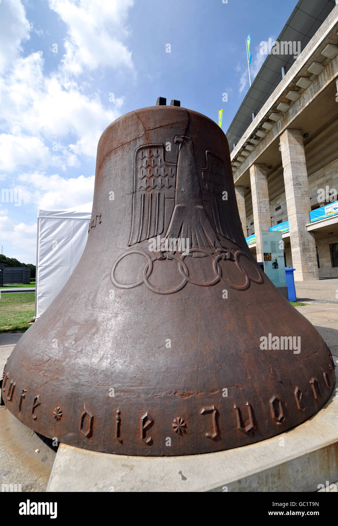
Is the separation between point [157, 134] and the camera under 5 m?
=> yes
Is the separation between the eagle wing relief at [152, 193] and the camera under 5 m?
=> yes
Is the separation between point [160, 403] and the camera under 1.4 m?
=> no
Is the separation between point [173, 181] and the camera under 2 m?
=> no
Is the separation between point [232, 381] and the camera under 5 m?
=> yes
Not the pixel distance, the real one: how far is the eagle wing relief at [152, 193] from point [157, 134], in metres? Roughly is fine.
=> 0.6 m
